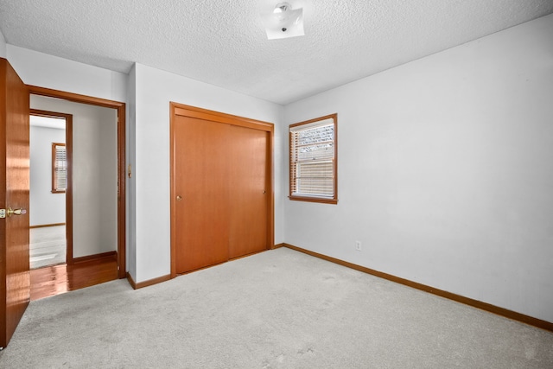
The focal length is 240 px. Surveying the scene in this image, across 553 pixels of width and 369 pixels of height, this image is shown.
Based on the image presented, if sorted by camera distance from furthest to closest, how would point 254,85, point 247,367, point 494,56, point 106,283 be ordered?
point 254,85
point 106,283
point 494,56
point 247,367

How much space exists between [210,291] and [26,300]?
1.72 m

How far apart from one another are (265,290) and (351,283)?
40.6 inches

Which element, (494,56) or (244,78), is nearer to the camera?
(494,56)

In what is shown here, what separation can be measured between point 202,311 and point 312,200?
90.4 inches

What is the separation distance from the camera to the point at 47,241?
15.3ft

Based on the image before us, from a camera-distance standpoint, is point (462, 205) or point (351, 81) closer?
point (462, 205)

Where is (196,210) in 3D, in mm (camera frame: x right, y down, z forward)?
(-1123, 364, 3320)

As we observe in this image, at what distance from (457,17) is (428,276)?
98.7 inches

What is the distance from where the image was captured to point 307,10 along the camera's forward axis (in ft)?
6.24

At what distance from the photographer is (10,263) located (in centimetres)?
188

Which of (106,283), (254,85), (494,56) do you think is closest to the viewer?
(494,56)

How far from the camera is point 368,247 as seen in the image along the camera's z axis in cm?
315

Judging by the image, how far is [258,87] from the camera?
353cm

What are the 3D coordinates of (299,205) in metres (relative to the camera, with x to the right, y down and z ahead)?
(0.40, 0.36, 4.11)

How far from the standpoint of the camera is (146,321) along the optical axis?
2084 mm

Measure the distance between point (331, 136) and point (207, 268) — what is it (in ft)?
8.77

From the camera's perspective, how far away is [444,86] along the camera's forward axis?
98.2 inches

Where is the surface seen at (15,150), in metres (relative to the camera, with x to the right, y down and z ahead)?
(-2.19, -0.28, 1.98)

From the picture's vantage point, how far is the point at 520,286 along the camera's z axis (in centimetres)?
209

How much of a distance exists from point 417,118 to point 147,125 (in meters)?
3.16

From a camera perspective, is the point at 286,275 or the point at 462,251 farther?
the point at 286,275

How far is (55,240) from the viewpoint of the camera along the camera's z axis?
186 inches
